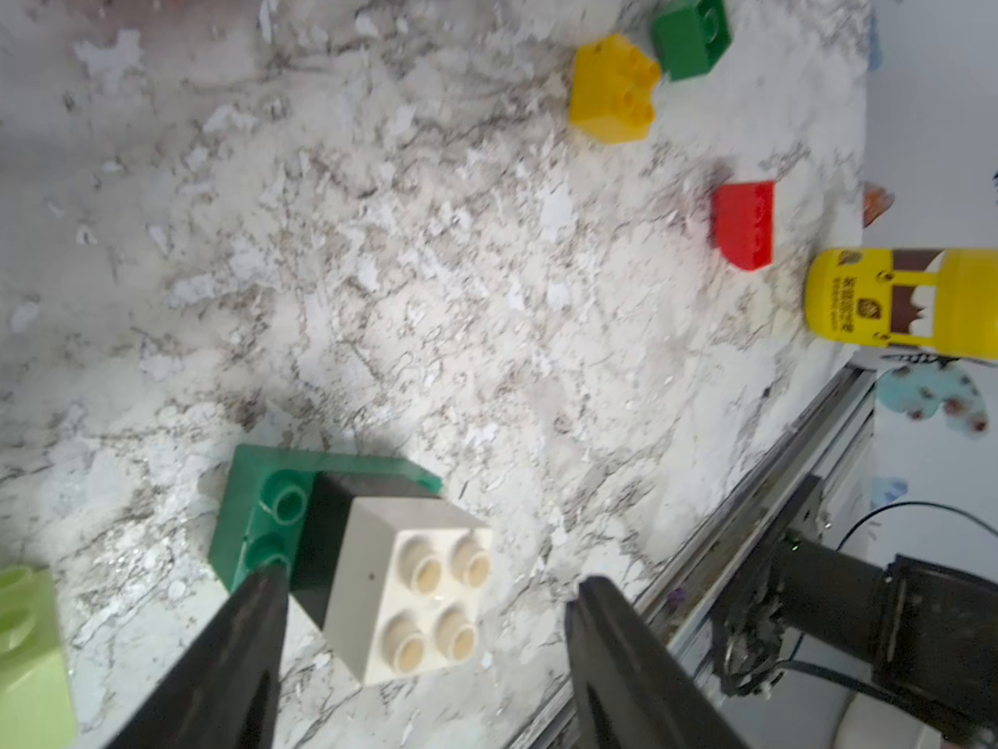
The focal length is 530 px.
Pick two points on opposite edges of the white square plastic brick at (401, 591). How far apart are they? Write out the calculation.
Real span ≈ 3.7 cm
Edges: (333, 580), (478, 604)
Span in pixels = sqrt((478 - 333)^2 + (604 - 580)^2) = 147 px
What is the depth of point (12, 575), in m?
0.12
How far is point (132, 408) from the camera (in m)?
0.13
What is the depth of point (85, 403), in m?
0.13
